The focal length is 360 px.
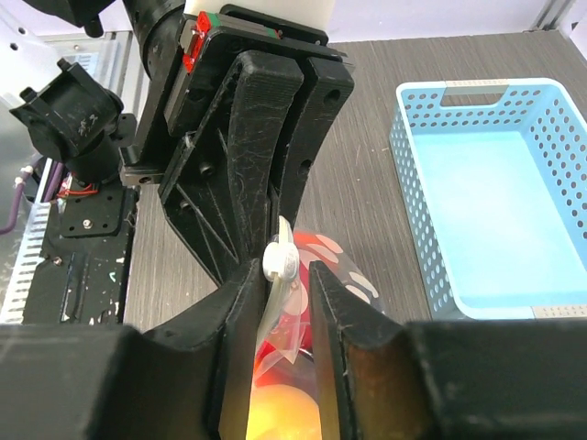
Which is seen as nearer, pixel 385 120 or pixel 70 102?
pixel 70 102

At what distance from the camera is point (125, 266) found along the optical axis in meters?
0.419

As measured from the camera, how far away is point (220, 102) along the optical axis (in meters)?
0.128

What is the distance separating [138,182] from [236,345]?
11.9 centimetres

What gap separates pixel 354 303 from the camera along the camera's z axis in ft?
0.311

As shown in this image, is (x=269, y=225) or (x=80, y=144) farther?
(x=80, y=144)

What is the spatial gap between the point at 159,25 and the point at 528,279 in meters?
0.440

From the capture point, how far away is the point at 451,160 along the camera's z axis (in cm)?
48.8

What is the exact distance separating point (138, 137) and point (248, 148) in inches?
2.50

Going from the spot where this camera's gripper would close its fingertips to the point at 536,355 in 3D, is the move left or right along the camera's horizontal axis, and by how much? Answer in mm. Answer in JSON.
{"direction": "right", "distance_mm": 25}

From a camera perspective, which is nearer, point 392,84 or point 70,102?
point 70,102

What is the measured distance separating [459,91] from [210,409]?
489 millimetres

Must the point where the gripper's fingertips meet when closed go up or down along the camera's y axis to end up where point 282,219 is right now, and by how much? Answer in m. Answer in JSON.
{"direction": "up", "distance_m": 0.020}

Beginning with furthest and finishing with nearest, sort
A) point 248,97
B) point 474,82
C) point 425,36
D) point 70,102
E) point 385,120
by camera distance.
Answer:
1. point 425,36
2. point 385,120
3. point 474,82
4. point 70,102
5. point 248,97

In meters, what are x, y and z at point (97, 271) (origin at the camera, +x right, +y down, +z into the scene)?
(-0.221, 0.055, 0.414)

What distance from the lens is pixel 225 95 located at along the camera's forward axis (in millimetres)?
126

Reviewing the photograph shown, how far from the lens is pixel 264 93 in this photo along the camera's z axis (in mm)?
120

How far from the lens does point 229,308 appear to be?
9.2 centimetres

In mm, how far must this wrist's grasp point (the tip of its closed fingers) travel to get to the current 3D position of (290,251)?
11

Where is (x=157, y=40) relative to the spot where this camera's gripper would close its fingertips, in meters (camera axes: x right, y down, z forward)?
(-0.055, -0.098, 0.006)

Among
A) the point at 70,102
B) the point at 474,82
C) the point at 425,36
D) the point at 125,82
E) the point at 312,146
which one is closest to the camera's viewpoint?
the point at 312,146

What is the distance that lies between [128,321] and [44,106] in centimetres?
23.0

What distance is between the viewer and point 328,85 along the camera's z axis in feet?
0.435

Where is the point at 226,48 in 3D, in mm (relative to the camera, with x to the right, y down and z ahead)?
(-20, -56, 114)

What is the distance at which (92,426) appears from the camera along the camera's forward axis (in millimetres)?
30

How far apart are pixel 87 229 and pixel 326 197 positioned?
295 millimetres

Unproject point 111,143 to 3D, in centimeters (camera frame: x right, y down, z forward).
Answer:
(-22.2, -10.1, 44.9)
